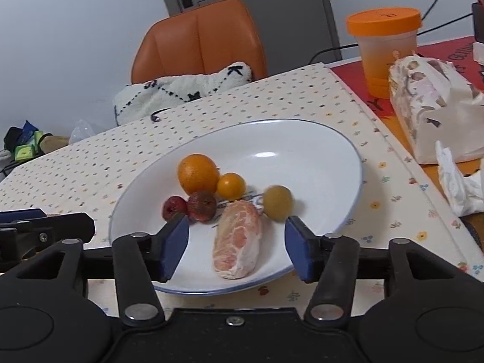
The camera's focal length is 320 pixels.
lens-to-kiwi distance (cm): 23.3
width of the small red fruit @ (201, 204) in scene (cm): 2.4
